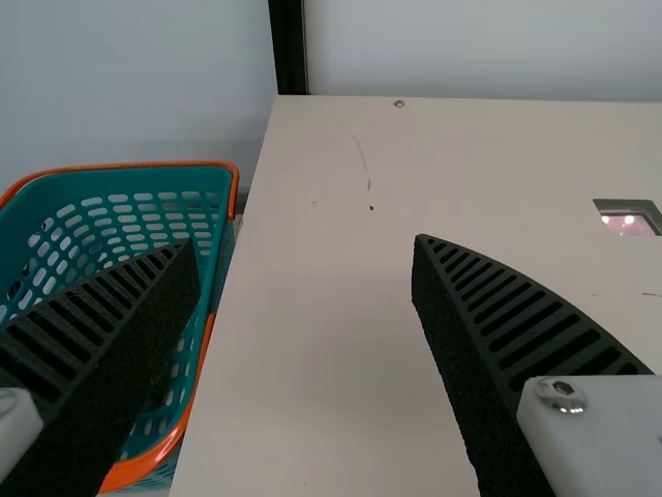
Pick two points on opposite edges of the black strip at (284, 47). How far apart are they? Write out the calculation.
Actual span ≈ 4.0 cm
Edge pixels: (273, 48), (304, 46)
Apparent span = √((304 - 273)² + (48 - 46)²) = 31 px
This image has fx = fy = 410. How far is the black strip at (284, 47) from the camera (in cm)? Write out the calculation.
Depth = focal length × actual span / apparent span = 410 × 4.0 / 31 = 52.9 cm
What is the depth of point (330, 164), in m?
0.456
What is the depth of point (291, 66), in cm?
53.8
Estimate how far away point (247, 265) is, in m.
0.363
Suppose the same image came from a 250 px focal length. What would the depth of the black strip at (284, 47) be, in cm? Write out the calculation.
Depth = focal length × actual span / apparent span = 250 × 4.0 / 31 = 32.3 cm
